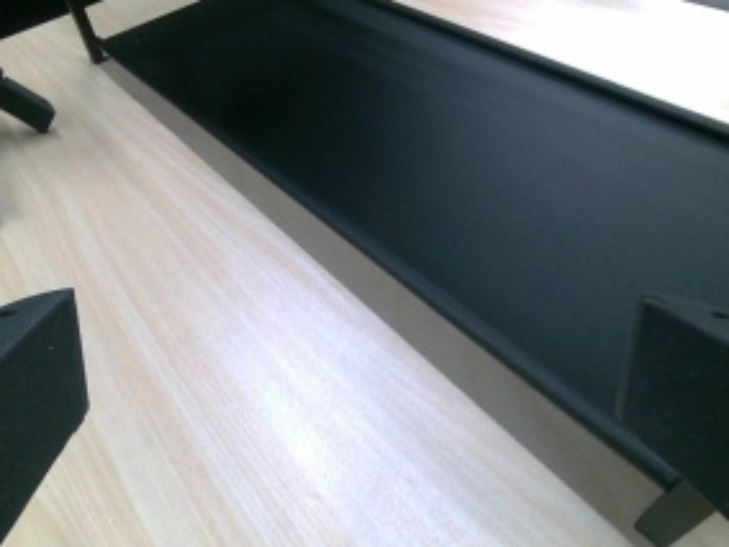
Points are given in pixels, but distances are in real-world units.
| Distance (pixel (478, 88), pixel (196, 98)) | 0.175 m |
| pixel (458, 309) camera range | 0.223 m |
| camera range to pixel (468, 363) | 0.230 m |
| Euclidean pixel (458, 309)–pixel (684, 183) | 0.135 m |
